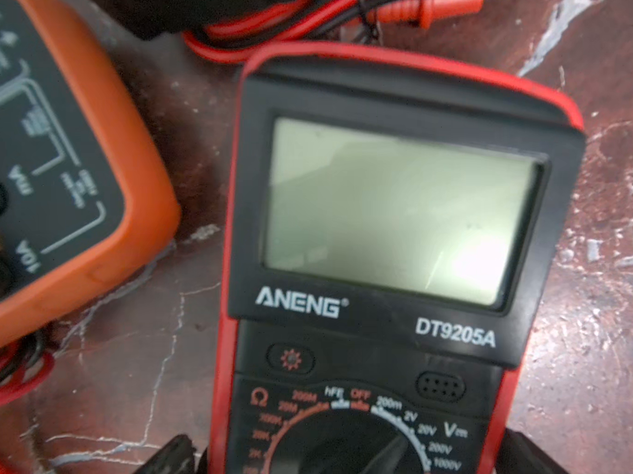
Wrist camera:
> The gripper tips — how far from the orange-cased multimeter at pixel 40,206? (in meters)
~0.105m
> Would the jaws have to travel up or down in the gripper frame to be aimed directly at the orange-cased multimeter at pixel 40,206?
up
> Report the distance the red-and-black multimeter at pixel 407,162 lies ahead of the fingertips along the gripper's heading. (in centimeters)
~1.1cm
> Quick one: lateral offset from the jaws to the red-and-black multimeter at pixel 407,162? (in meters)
right 0.014m
